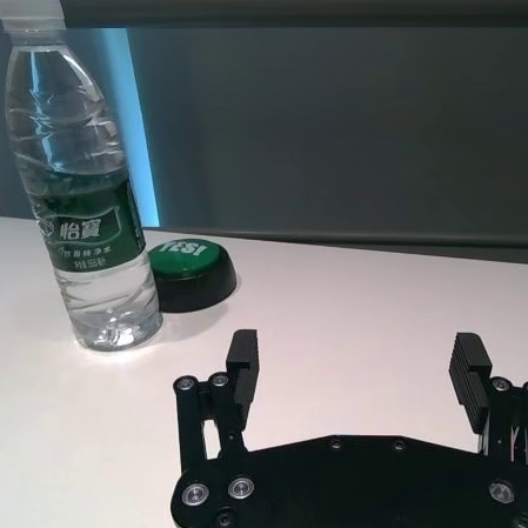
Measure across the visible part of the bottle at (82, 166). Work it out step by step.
Actual size ≈ 6.2 cm
Edge pixels: (24, 185), (123, 154)
Apparent size = √((123 − 24)² + (185 − 154)²) = 104 px
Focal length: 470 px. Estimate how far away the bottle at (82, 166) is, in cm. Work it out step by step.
Depth = focal length × actual size / apparent size = 470 × 6.2 / 104 = 28.0 cm
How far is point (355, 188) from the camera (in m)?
0.97
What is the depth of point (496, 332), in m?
0.36
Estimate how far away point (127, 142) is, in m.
0.98
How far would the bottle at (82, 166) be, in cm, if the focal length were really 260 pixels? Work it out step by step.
Depth = focal length × actual size / apparent size = 260 × 6.2 / 104 = 15.5 cm
